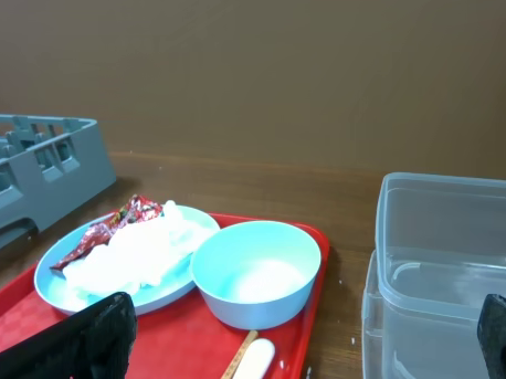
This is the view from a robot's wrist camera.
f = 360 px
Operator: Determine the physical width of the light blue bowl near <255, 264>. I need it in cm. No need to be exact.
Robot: 12 centimetres
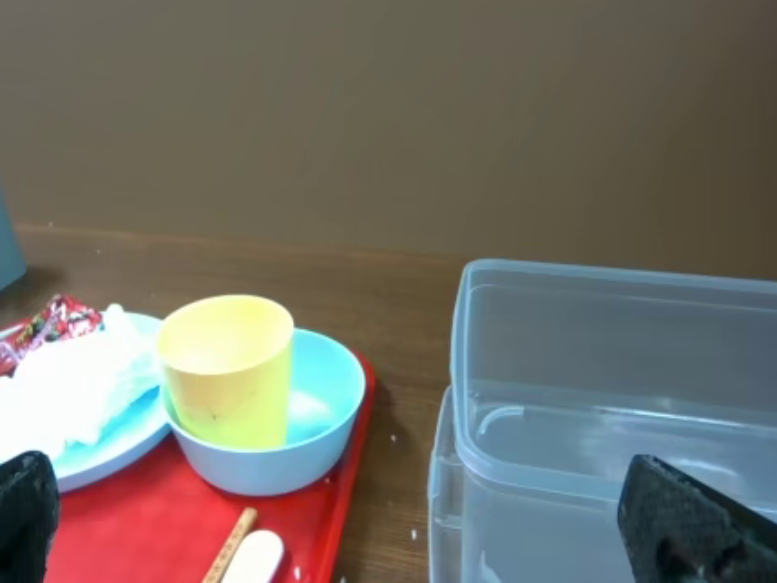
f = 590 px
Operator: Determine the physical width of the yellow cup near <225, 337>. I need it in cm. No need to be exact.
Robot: 6 centimetres
